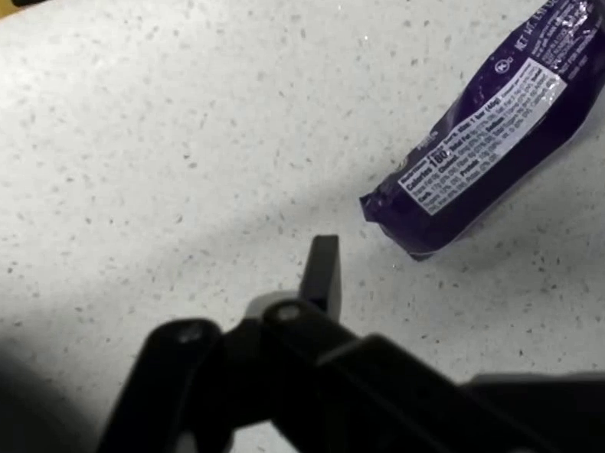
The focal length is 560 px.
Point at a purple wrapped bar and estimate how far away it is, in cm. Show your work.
Location: (506, 109)
Endpoints: (482, 65), (566, 141)
Size in pixels = sqrt((566 - 482)^2 + (141 - 65)^2) = 113 px
Real size ≈ 4.5 cm
Depth = focal length * real size / size in pixels = 560 * 4.5 / 113 = 22.3 cm
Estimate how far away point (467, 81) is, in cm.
23.4
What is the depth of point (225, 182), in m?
0.23
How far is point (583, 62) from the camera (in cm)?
20.4
